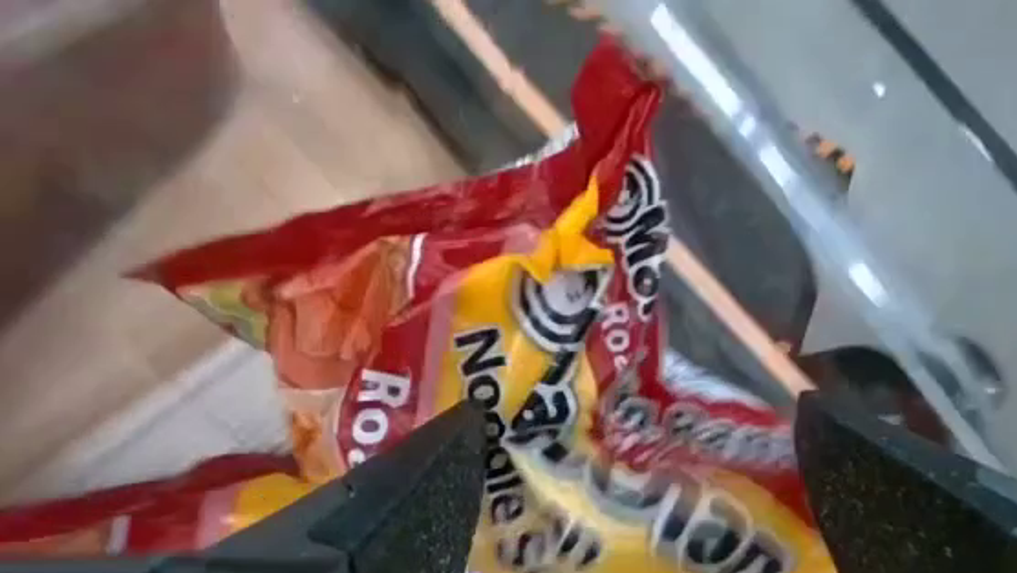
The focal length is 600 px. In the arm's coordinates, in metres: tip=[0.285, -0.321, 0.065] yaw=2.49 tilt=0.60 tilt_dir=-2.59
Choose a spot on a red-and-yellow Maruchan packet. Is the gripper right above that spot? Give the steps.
Red-and-yellow Maruchan packet: at (551, 367)
Spot straight below the gripper: (629, 428)
Offset right in the picture ≈ -0.016 m
Offset up in the picture ≈ 0.011 m
Picture right, in the arm's axes = (cos(yaw), sin(yaw)) = (cos(2.49), sin(2.49)) = (-0.795, 0.606)
Picture up, in the arm's axes = (-sin(yaw), cos(yaw)) = (-0.606, -0.795)
Move = offset right · picture right + offset up · picture up = -0.016 · (-0.795, 0.606) + 0.011 · (-0.606, -0.795) = (0.006, -0.018) m
Target = tip + move = (0.285, -0.321) + (0.006, -0.018) = (0.291, -0.339) m
Length of the move = √(0.006² + (-0.018)²) = 0.019 m
Lined up (within 0.02 m)? 0.019 < 0.02, so yes
